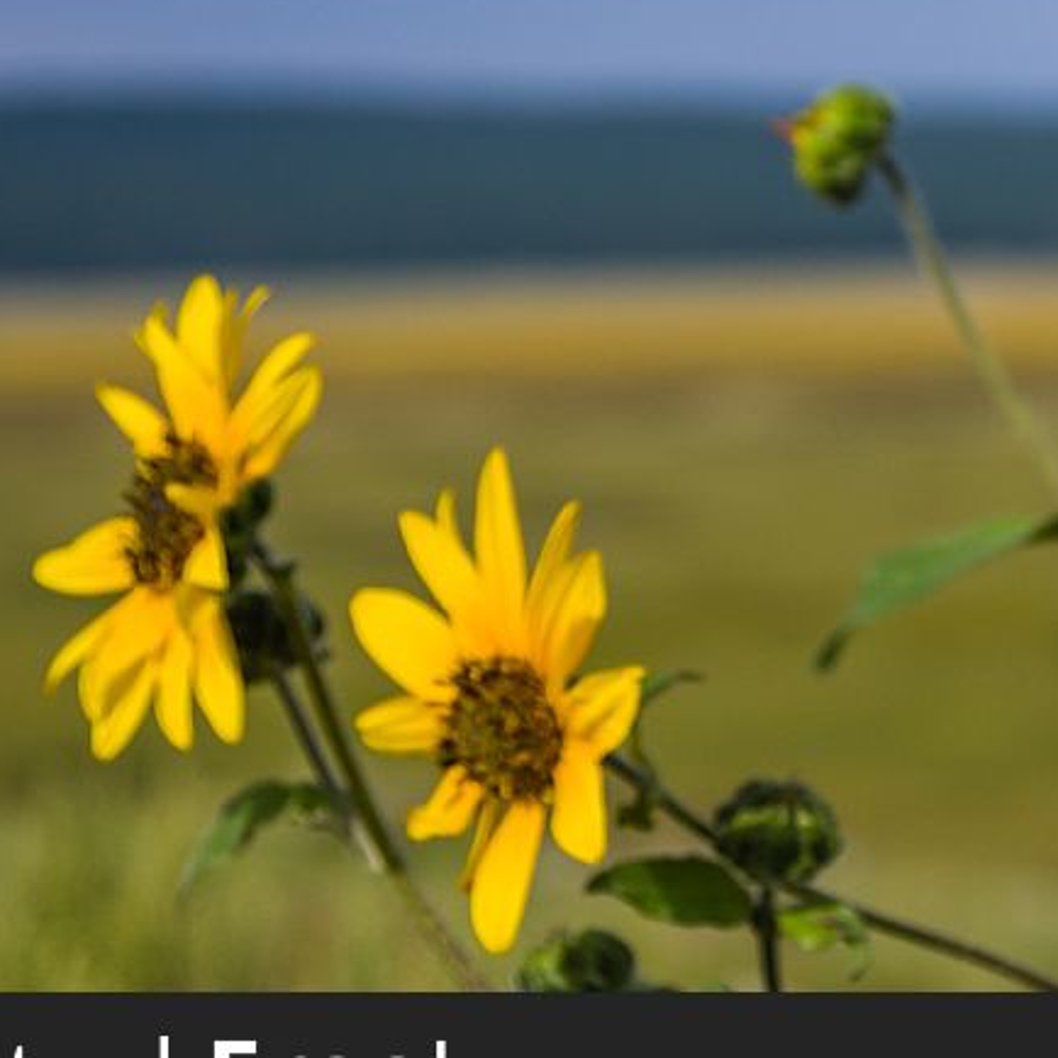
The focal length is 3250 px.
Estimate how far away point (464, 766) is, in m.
0.428
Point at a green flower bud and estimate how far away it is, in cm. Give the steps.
Pixel: (778, 830)
Opposite edges: (713, 815), (844, 844)
Size in pixels = √((844 - 713)² + (844 - 815)²) = 134 px
Actual size ≈ 1.8 cm
Depth = focal length · actual size / size in pixels = 3250 · 1.8 / 134 = 43.7 cm
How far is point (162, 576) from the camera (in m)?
0.450
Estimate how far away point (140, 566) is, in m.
0.452
